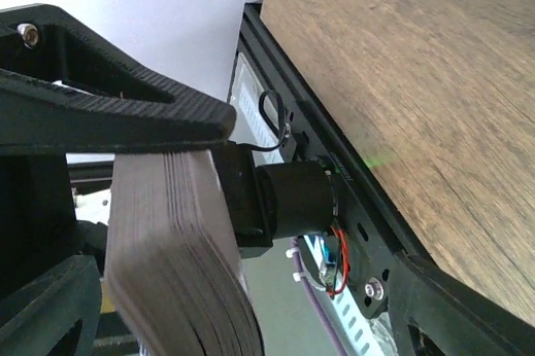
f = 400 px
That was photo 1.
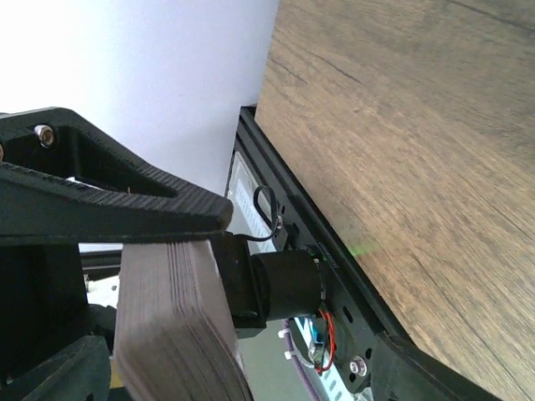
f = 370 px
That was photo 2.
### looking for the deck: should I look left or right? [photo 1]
left

